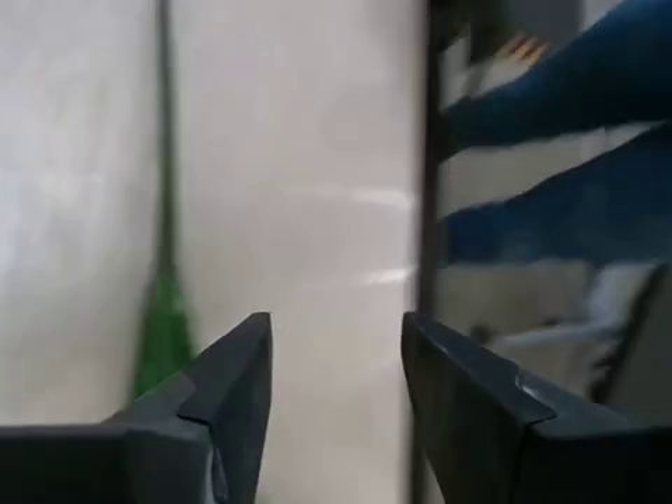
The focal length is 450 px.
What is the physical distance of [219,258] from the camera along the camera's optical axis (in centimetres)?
18.4

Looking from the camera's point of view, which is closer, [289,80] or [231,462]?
[231,462]

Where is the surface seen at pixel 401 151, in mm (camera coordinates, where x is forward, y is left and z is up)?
(234, -32, 51)

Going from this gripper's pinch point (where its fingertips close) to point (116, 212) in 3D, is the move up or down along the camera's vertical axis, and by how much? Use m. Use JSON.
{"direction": "up", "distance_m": 0.035}

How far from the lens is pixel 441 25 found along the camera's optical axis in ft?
0.762

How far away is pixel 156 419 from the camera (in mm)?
57

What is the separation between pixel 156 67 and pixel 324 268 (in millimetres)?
110

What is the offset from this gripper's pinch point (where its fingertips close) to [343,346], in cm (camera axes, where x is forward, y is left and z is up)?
(11.0, -0.3, -2.6)

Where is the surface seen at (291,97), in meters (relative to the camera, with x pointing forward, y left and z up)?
(0.200, 0.020, 0.068)

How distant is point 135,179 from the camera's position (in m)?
0.165

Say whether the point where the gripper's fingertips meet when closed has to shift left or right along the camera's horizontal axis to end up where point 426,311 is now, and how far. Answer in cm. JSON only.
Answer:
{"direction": "right", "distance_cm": 4.7}

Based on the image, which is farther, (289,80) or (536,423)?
(289,80)

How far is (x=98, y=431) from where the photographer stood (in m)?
0.034

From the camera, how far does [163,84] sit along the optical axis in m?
0.169

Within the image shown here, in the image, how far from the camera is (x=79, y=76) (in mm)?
154

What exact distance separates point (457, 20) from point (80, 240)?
0.660 ft

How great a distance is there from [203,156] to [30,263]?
75mm

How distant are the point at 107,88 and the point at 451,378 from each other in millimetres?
154

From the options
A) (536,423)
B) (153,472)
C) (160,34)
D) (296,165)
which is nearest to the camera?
(153,472)

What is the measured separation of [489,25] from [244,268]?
6.37 inches

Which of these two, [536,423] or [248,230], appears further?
[248,230]

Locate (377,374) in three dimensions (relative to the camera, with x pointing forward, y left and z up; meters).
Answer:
(0.231, -0.020, -0.062)

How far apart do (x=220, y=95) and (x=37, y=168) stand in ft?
0.245

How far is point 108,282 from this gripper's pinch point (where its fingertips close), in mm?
100

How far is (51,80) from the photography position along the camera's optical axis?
0.149m

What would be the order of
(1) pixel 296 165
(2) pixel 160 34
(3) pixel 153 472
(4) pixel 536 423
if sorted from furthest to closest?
(1) pixel 296 165 > (2) pixel 160 34 > (4) pixel 536 423 > (3) pixel 153 472

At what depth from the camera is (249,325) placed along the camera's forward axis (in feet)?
0.316
